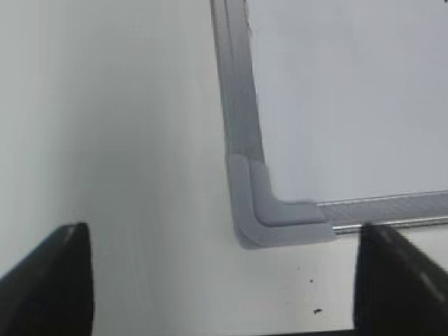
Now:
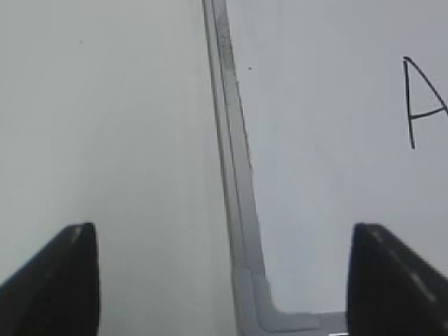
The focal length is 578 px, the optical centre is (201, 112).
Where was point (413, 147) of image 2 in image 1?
[445, 0]
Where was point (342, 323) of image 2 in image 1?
[347, 211]
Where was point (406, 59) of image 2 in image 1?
out of view
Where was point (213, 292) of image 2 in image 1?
[206, 178]
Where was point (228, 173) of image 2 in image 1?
[221, 36]
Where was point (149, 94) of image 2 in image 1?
out of view
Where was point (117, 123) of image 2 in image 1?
out of view
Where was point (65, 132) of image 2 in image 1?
out of view
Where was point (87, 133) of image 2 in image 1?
out of view
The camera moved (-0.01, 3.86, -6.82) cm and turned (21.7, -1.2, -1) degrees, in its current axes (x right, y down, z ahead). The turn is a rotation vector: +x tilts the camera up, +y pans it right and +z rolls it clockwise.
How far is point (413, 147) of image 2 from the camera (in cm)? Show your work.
Match in image 1: (445, 0)
Lens distortion: small
With the camera's turn undone = (445, 0) rotated by (-21.7, 1.2, 1) degrees = (460, 226)
Shift in y = 226 − 147 = 79 px
Pixels from centre = 226 − 112 = 114 px
Depth = (focal length × move down − pixels from centre × move ahead) / shift = (578 × 3.86 − 114 × (-6.82)) / 79 = (2231.08 − (-777.48)) / 79 = 3008.56 / 79 = 38.1 cm
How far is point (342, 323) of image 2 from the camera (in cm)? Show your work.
Match in image 1: (347, 211)
Lens distortion: small
With the camera's turn undone = (347, 211) rotated by (-21.7, 1.2, 1) degrees = (380, 470)
Shift in y = 470 − 323 = 147 px
Pixels from centre = 470 − 112 = 358 px
Depth = (focal length × move down − pixels from centre × move ahead) / shift = (578 × 3.86 − 358 × (-6.82)) / 147 = (2231.08 − (-2441.56)) / 147 = 4672.64 / 147 = 31.8 cm
